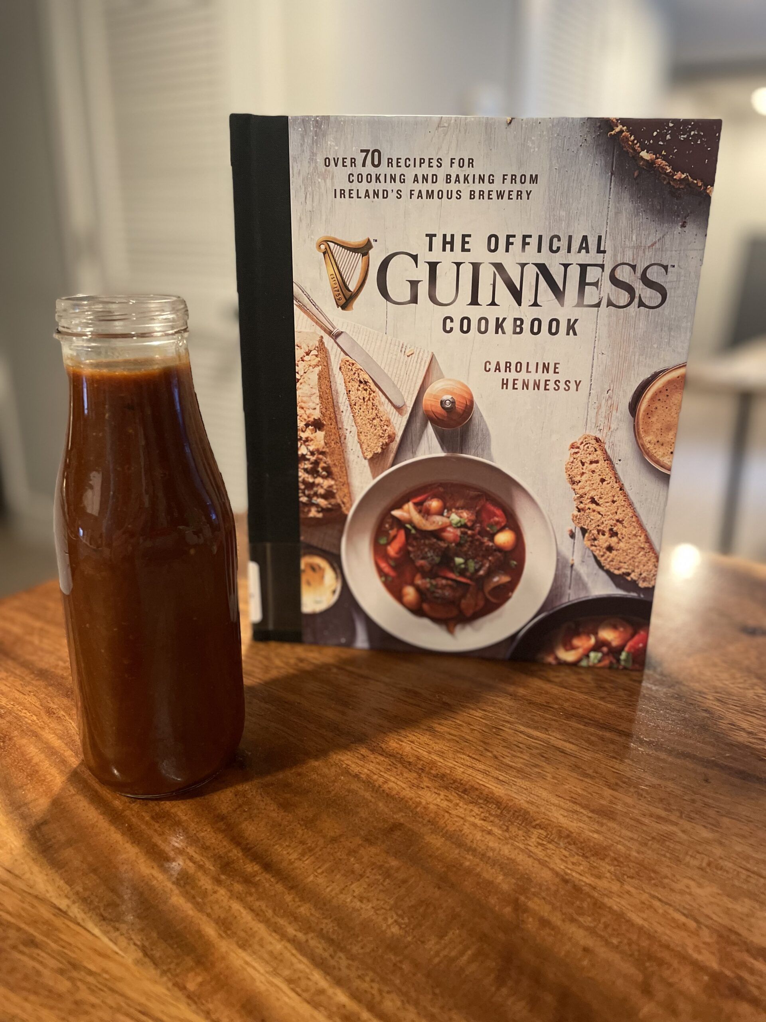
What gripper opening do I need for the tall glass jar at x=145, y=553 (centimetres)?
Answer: Approx. 6.7 cm
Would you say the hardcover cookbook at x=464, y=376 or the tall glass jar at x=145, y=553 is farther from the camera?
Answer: The hardcover cookbook
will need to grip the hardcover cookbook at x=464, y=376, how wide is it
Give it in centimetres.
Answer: Approx. 20.0 cm
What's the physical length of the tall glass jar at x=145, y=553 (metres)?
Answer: Approx. 0.190 m
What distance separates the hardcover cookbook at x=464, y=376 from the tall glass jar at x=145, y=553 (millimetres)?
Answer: Approx. 174 mm
